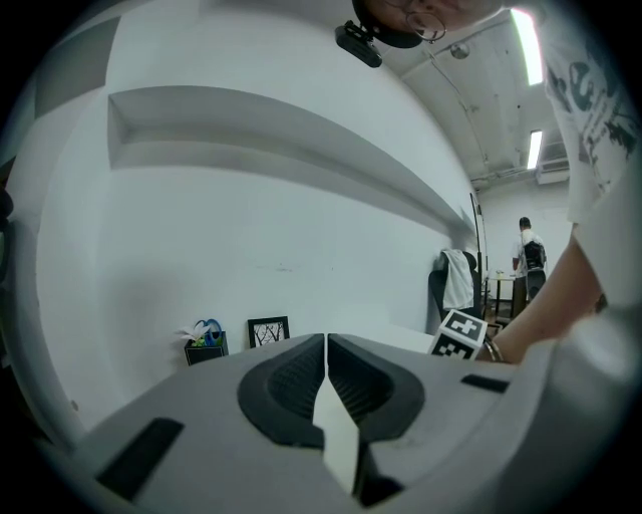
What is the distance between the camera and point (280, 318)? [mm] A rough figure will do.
415
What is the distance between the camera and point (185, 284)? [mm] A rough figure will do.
305
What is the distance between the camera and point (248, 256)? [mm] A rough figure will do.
393
